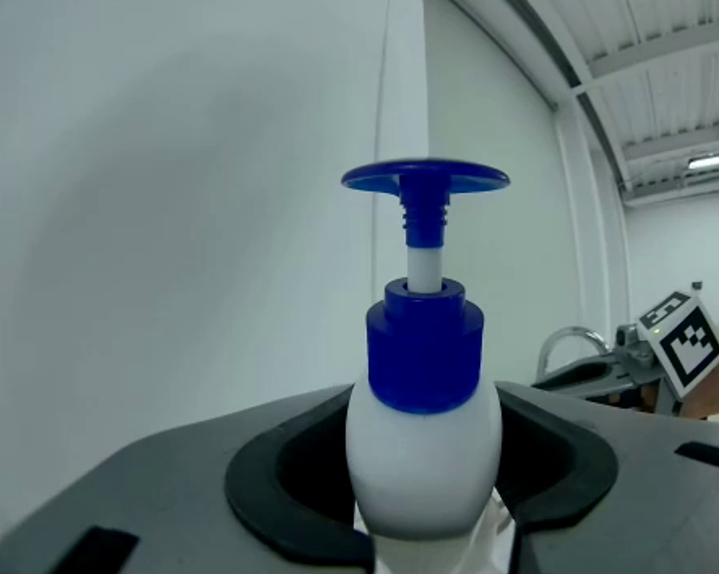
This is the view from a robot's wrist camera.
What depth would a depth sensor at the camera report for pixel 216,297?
21.7 cm
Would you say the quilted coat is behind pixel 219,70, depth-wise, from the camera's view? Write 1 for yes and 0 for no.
No quilted coat in view
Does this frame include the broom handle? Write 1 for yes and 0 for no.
0
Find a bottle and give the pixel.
424,433
